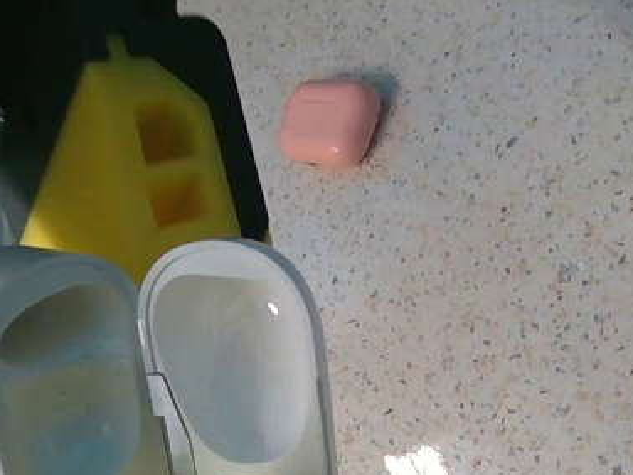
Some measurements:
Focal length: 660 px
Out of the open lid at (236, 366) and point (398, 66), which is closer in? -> the open lid at (236, 366)
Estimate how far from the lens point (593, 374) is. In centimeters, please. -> 22.5 centimeters
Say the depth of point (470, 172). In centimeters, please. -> 28.7 centimeters
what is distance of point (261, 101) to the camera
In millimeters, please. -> 410 millimeters
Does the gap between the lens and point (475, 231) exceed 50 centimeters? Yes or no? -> no
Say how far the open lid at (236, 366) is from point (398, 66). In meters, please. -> 0.278 meters
